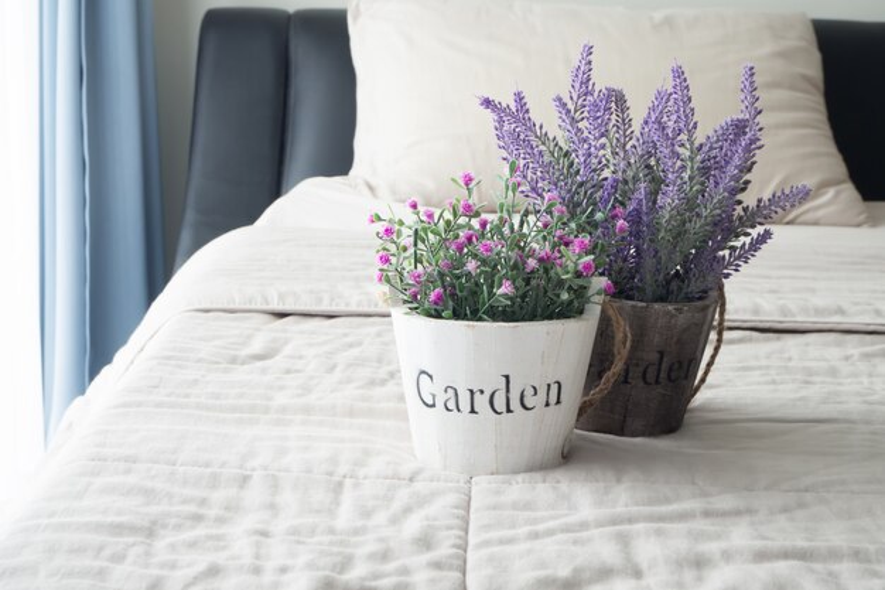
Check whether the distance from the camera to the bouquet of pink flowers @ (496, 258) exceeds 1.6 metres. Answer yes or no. no
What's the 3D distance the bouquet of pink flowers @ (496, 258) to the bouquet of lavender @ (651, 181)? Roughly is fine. 0.14 metres
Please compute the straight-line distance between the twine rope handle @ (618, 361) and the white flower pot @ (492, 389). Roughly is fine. 0.10 metres
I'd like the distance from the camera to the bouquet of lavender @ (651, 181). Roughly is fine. 1.16 metres
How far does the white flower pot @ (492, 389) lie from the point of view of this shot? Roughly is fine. 1.08 metres
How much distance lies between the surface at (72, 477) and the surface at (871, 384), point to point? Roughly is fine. 0.57 metres
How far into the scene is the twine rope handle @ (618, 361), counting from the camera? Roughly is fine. 1.13 metres
